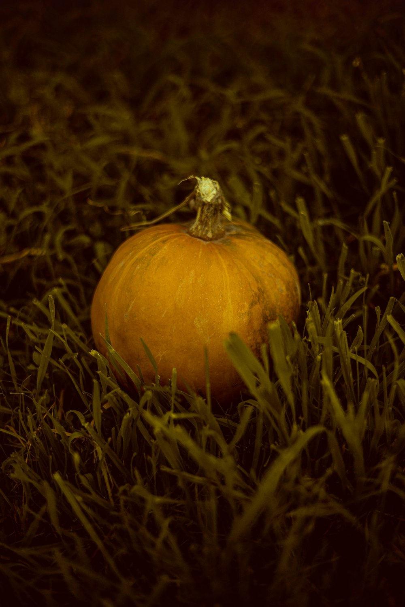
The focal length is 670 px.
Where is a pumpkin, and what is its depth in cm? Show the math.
Position in the image: (195, 294)
Opposite edges: (102, 353), (273, 243)
Size in the image = sqrt((273 - 102)^2 + (353 - 243)^2) = 203 px
Actual size ≈ 16.4 cm
Depth = focal length * actual size / size in the image = 670 * 16.4 / 203 = 54.1 cm
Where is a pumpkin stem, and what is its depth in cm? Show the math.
Position in the image: (209, 210)
Opposite edges: (207, 177), (210, 240)
Size in the image = sqrt((210 - 207)^2 + (240 - 177)^2) = 63 px
Actual size ≈ 5.4 cm
Depth = focal length * actual size / size in the image = 670 * 5.4 / 63 = 57.4 cm
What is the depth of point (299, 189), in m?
0.749
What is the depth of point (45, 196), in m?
0.779
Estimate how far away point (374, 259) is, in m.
0.620
